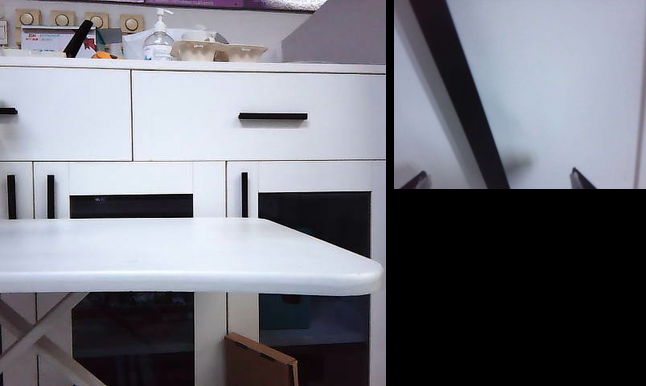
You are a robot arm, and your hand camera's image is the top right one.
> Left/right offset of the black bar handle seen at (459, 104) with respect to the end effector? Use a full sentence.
The left/right gap between the gripper fingers and the black bar handle seen at (459, 104) measures 22 millimetres left.
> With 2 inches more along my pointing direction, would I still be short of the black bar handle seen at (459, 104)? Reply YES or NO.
NO
